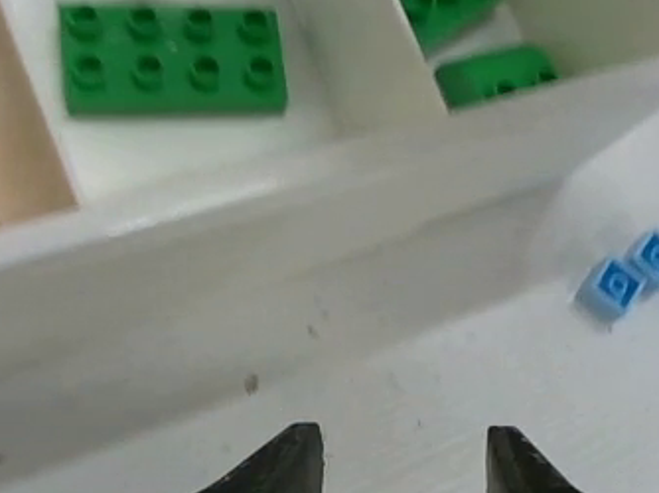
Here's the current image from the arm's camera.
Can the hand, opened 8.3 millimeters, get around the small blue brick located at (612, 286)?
no
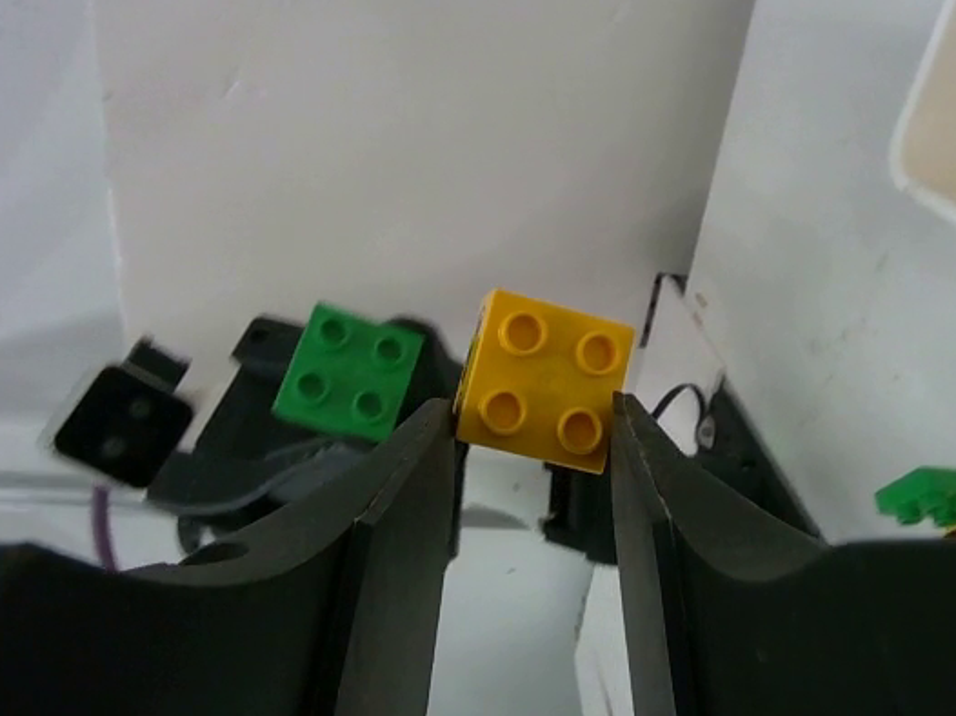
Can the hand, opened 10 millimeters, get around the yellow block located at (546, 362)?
no
